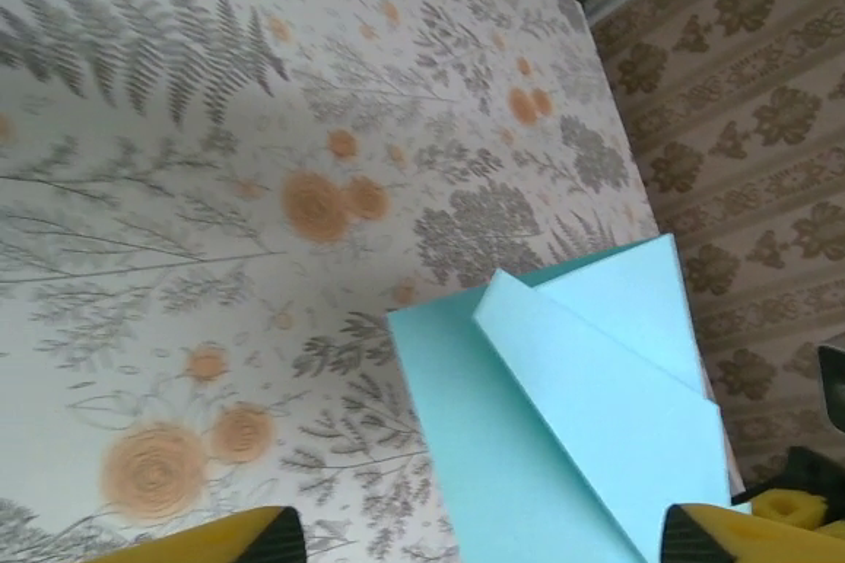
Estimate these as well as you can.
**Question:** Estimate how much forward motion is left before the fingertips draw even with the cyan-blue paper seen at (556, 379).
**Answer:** About 2.6in

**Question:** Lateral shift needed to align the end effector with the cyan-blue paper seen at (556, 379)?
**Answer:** Right 0.8in

